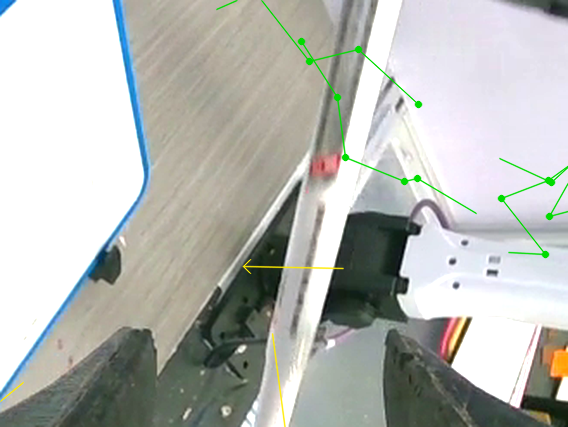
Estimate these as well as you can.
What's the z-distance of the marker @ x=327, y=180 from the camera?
13.5 centimeters.
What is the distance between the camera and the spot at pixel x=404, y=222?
51.8 centimeters.
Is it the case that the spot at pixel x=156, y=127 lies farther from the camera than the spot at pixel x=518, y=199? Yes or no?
No.
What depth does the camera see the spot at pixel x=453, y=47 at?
74.1 centimeters.
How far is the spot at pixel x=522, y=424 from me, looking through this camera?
8.5 centimeters.
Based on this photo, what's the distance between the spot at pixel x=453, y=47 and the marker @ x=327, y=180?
65.4 centimeters.
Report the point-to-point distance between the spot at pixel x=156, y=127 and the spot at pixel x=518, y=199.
50.8 centimeters.
